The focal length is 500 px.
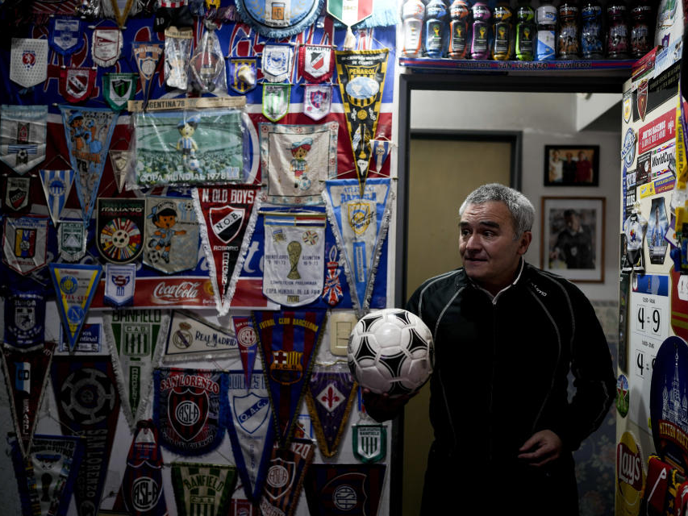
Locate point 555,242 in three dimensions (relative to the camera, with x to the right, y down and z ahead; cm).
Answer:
(139, -10, 326)

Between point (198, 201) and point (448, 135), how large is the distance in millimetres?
1801

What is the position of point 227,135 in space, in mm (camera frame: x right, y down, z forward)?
(-548, -576, 2350)

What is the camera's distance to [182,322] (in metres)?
2.37

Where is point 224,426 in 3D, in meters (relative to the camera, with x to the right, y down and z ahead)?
(-0.55, 0.78, 2.33)

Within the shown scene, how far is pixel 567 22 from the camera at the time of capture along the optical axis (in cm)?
219

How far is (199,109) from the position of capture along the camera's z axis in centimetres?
237

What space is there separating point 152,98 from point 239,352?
1.27m

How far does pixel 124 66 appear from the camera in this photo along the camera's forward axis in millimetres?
2396

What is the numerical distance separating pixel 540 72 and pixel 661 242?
3.05ft

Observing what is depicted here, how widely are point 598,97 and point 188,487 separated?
3.09m

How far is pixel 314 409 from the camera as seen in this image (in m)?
2.29

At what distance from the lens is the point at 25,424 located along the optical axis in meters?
2.39

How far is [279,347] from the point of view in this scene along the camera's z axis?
2.31 metres

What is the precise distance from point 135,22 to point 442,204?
6.83ft

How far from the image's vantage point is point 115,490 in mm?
2355

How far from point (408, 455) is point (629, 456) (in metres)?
1.54

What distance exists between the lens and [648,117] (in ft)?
6.54
